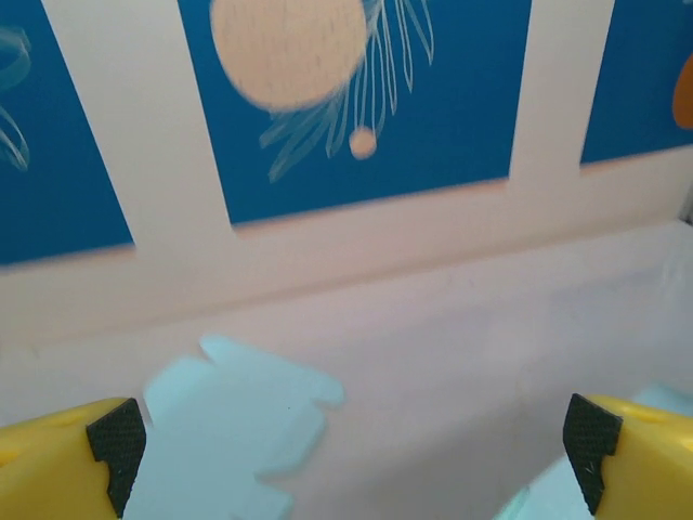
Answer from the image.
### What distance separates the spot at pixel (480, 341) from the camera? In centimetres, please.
53.7

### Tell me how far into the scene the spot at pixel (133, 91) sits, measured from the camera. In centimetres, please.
46.3

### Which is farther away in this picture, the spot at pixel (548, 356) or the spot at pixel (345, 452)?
spot at pixel (548, 356)

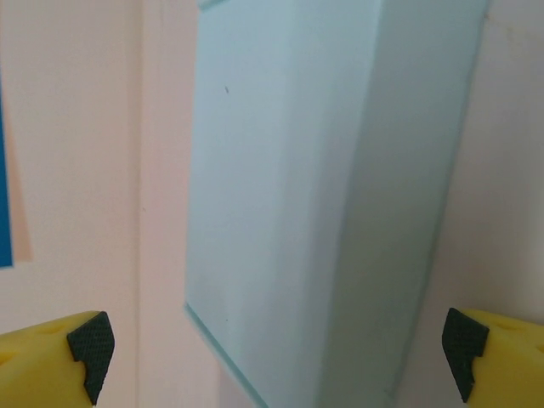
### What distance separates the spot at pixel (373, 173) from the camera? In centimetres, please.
8.3

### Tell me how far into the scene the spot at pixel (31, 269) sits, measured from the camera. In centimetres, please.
35.9

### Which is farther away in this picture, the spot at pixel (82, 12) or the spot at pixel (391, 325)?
spot at pixel (82, 12)

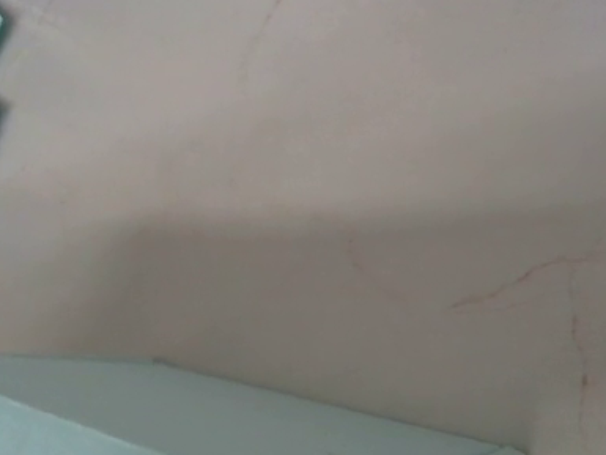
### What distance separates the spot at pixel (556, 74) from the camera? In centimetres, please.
18.8

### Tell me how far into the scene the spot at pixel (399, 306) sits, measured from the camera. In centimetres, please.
19.8

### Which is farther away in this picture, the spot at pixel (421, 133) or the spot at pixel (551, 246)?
spot at pixel (421, 133)

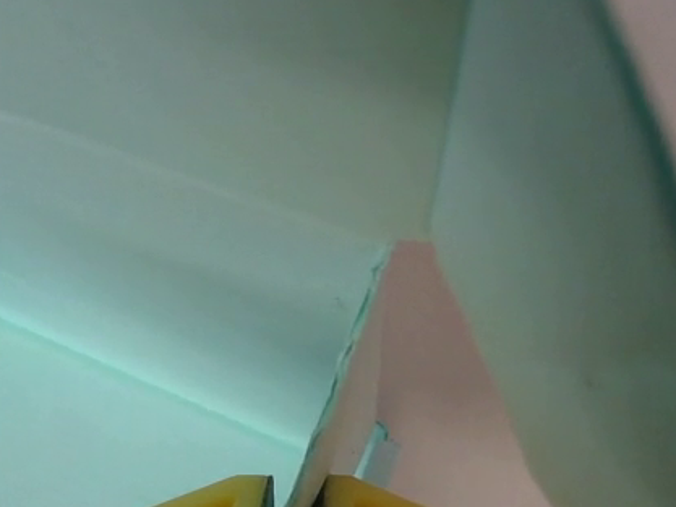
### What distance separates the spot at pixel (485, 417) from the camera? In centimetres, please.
19.9

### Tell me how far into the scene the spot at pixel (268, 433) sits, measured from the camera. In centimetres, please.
19.4

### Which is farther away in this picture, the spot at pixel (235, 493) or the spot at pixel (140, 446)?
spot at pixel (140, 446)

